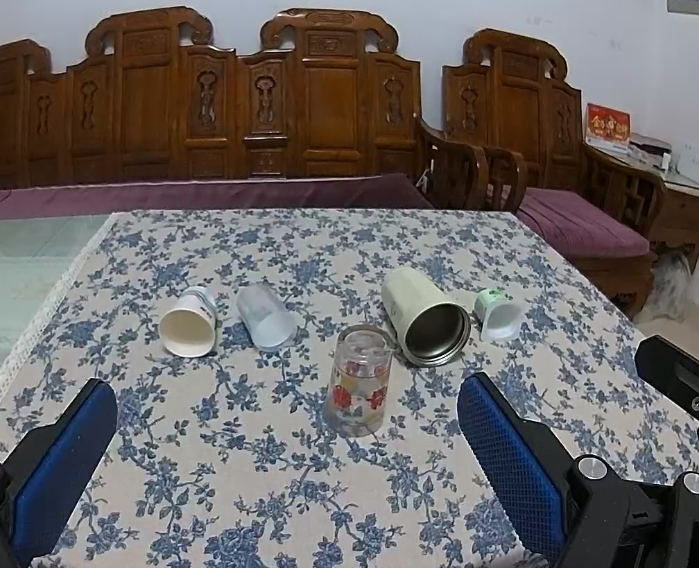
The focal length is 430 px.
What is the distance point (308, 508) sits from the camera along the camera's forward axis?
0.345 m

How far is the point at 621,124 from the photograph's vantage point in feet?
5.380

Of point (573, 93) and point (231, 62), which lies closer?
point (231, 62)

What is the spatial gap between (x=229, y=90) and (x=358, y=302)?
1.161 metres

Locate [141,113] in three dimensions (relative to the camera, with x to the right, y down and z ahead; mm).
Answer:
(-777, -648, 1383)

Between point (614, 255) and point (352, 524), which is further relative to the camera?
point (614, 255)

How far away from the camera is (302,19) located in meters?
1.364

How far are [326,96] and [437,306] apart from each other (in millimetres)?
1207

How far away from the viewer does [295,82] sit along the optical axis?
1451 mm

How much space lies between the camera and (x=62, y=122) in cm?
132.6

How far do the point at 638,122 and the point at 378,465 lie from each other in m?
2.204

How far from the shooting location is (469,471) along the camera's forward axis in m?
0.394

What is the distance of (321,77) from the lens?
146.0 cm

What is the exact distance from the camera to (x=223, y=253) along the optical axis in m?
0.745

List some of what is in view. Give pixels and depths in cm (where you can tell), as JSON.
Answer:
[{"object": "small white-green cup", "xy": [498, 314], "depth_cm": 57.6}, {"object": "cream steel tumbler", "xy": [425, 317]}, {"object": "blue-flowered tablecloth", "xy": [276, 483], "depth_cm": 36.6}, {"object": "white paper cup", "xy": [189, 321], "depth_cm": 48.5}, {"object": "clear plastic cup", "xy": [265, 317]}]

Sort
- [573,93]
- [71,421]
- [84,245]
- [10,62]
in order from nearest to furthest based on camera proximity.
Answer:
1. [71,421]
2. [84,245]
3. [10,62]
4. [573,93]

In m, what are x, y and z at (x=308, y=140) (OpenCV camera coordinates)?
(-0.144, -0.535, 1.524)

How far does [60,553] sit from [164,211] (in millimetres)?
780
